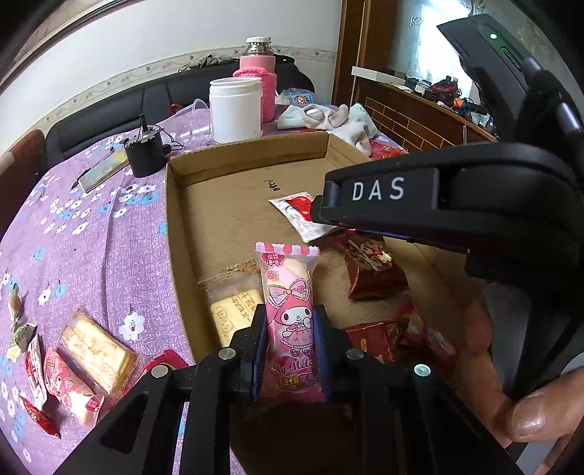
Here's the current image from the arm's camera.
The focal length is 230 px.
| pixel x=426, y=391 z-depth (centimetres) | 5.2 |
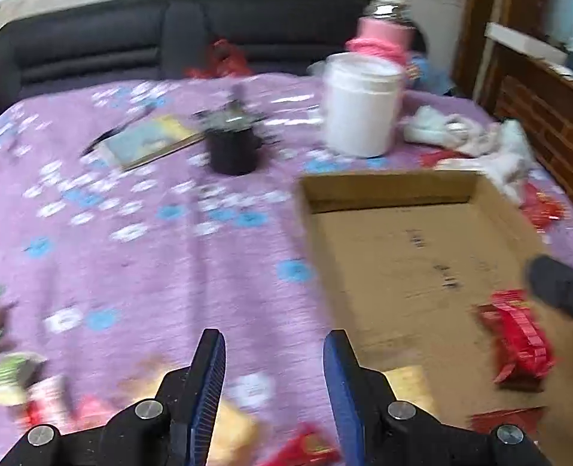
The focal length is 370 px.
| pixel x=75, y=0 z-depth (centimetres) | 118.8 |
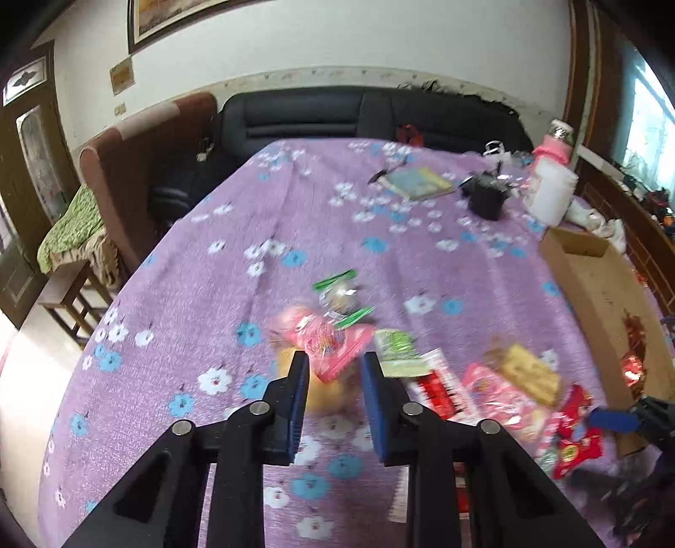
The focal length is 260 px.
| pixel x=343, y=415 z-depth (centimetres) | 16.2 |
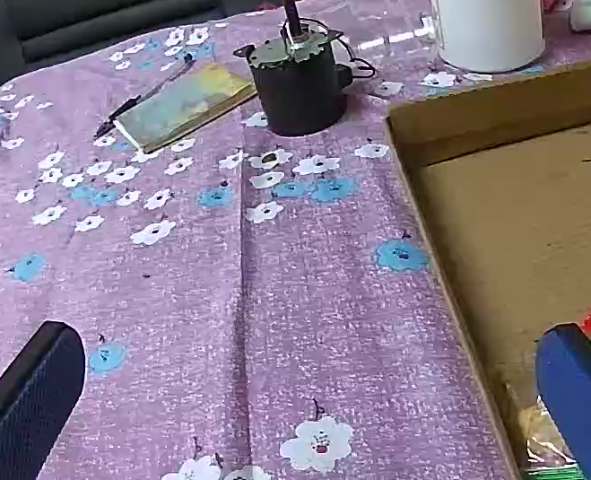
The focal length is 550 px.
| pixel x=99, y=173 z-depth (centimetres) | 39.9 |
